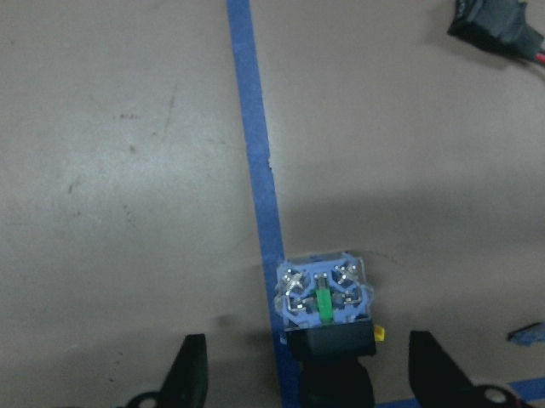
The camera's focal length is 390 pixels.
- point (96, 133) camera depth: 17 centimeters
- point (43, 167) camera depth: 17 centimeters
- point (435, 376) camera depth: 12 centimeters
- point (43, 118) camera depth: 17 centimeters
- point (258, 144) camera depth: 17 centimeters
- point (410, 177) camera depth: 17 centimeters
